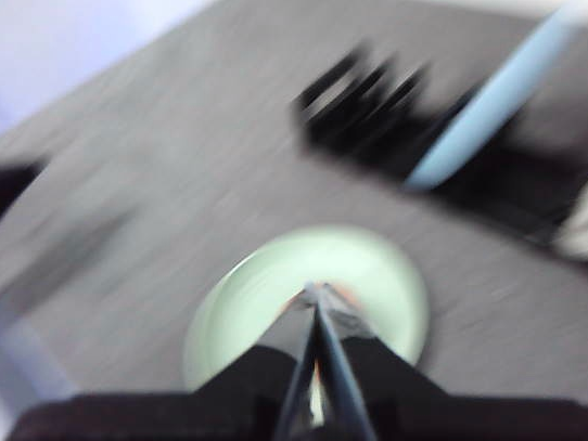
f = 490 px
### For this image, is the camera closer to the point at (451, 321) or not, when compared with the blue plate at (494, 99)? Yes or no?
no

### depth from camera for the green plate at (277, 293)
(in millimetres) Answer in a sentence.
The distance from the camera to the green plate at (277, 293) is 490 mm.

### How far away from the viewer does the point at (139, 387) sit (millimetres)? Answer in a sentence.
Measured from the camera, the point at (139, 387) is 453 mm away.

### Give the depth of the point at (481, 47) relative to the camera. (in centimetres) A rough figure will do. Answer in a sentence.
In camera coordinates, the point at (481, 47) has a depth of 70 cm.

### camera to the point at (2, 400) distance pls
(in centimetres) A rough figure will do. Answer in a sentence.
The point at (2, 400) lies at roughly 48 cm from the camera.

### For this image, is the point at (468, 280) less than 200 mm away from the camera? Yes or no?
no

